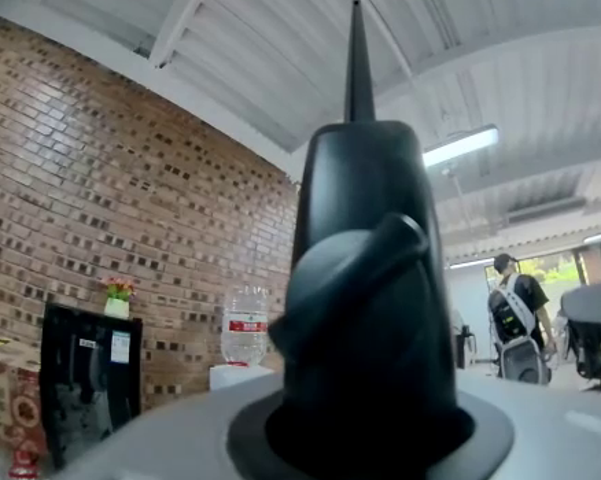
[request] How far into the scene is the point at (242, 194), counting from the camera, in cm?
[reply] 144.6 cm
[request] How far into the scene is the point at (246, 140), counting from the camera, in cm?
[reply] 158.4 cm
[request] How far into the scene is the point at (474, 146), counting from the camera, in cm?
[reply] 96.8 cm
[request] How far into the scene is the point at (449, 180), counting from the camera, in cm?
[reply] 194.6 cm
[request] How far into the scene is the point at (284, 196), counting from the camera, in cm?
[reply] 167.8 cm
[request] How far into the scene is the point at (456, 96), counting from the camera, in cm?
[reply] 119.3 cm
